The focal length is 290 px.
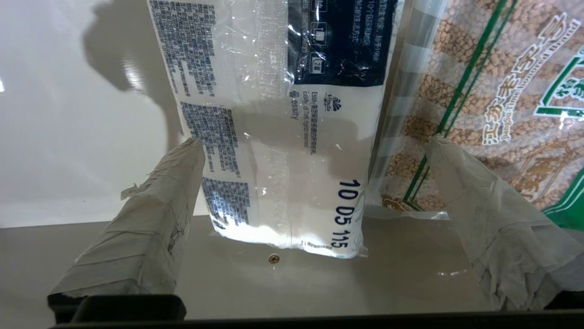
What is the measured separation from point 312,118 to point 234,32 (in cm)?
4.3

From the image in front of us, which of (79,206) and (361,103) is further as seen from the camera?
(79,206)

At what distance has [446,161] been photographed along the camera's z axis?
0.342 ft

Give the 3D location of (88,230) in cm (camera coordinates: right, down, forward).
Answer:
(-16.3, 5.3, 23.6)

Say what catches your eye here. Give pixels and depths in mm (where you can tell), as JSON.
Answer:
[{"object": "clear packet", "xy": [492, 91]}, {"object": "white packet", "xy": [283, 136], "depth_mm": 129}]

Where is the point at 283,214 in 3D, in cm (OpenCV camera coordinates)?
(-0.5, 2.7, 16.3)

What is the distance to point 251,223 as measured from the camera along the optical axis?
172 millimetres

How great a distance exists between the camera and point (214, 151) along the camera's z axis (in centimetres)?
14.0

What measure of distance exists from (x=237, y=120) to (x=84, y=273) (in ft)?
0.26

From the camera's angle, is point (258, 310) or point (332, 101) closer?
point (332, 101)

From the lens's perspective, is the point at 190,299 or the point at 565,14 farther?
the point at 190,299

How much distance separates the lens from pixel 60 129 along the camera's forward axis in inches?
6.70

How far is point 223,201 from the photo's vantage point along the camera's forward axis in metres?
0.16

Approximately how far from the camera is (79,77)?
0.15 meters

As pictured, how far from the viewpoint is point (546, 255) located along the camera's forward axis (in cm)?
6.6

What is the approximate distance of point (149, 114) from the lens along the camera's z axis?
0.523 feet

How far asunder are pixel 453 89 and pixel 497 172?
5.1 centimetres

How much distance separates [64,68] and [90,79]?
1.2cm
